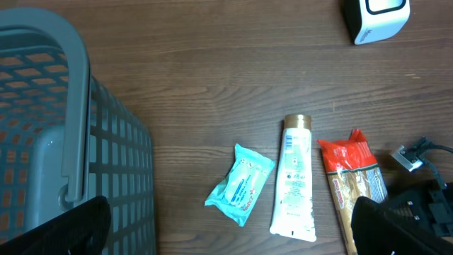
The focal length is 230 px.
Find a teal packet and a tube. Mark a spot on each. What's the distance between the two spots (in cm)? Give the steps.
Teal packet: at (233, 195), depth ≈ 39.9 cm
Tube: at (293, 222), depth ≈ 38.4 cm
Offset in the image plane ≈ 10.7 cm
Depth offset = 39.9 − 38.4 = 1.5 cm
Straight-line distance = √(offset in the image plane² + depth offset²) = √(10.7² + 1.5²) = 10.8 cm
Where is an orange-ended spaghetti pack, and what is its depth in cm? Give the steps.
Position in the image: (354, 177)
Edge pixels: (333, 198), (383, 183)
Size in pixels = √((383 − 333)² + (198 − 183)²) = 52 px
Physical size ≈ 8.7 cm
Distance from the camera = focal length × physical size ÷ size in pixels = 230 × 8.7 ÷ 52 = 38.5 cm
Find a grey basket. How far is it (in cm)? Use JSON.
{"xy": [76, 145], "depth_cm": 17.1}
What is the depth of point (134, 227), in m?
0.30
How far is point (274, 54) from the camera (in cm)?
48.1
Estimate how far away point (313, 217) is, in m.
0.39
